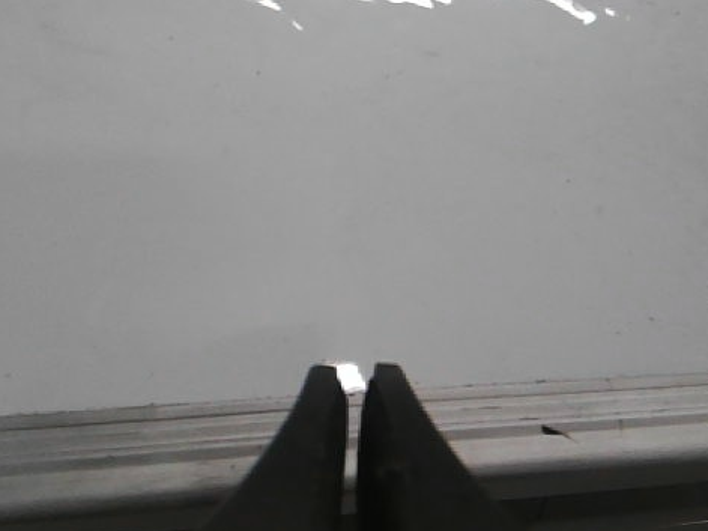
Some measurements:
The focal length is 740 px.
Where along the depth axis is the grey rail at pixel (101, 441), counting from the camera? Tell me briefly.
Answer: Around 0.151 metres.
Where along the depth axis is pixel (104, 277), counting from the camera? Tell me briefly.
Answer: Around 0.159 metres.
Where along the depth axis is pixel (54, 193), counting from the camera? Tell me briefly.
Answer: Around 0.158 metres.
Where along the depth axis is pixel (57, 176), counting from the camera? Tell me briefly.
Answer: Around 0.159 metres.
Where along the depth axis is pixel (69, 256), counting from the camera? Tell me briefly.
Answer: Around 0.158 metres.
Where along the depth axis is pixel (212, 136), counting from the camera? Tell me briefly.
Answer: Around 0.164 metres.
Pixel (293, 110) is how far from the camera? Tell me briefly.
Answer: Depth: 0.167 metres.
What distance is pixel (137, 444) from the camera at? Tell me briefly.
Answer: Around 0.151 metres.
